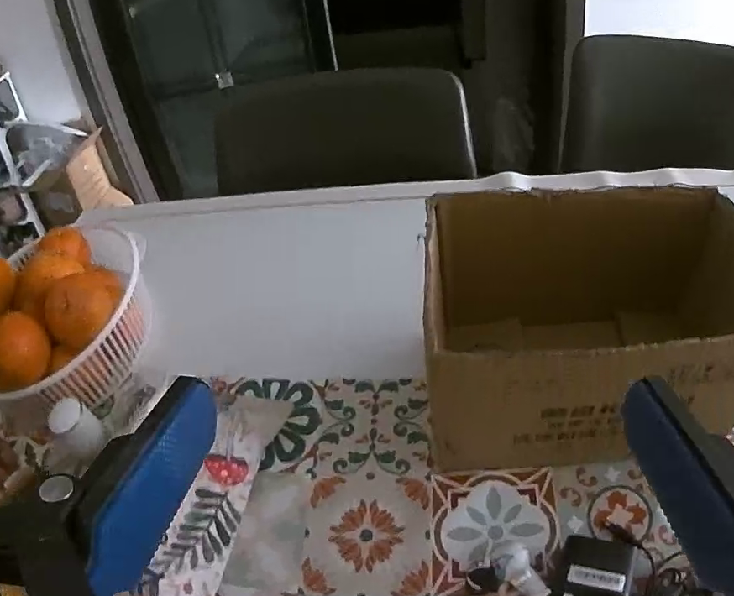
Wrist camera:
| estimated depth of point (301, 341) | 497 mm. |
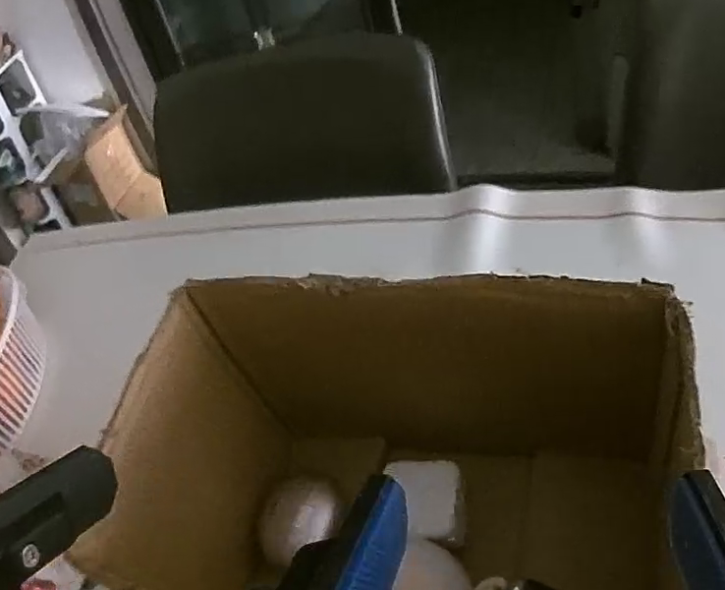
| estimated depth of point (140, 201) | 1777 mm. |
